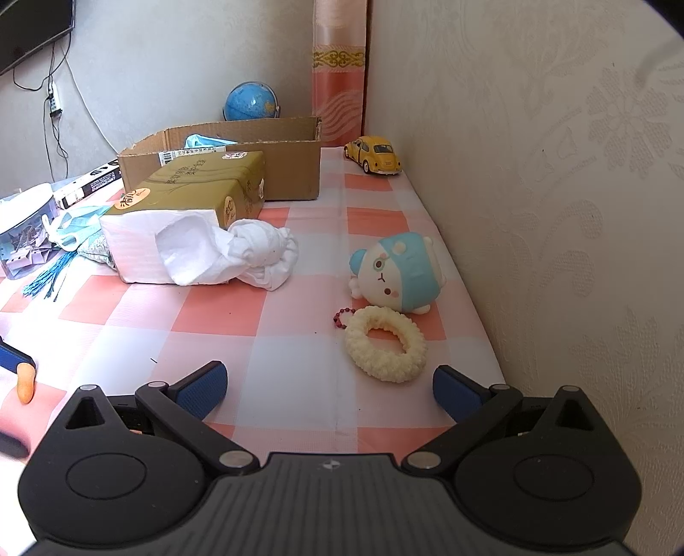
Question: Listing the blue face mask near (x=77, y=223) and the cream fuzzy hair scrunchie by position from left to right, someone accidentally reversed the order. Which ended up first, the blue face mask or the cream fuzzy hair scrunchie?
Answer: The cream fuzzy hair scrunchie.

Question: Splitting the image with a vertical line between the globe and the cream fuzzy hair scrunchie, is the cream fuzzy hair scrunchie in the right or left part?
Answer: Right.

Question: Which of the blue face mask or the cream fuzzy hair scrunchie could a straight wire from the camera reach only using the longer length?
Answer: The blue face mask.

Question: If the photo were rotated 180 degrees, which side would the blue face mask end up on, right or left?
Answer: Right.

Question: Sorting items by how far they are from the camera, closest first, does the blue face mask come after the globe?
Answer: No.

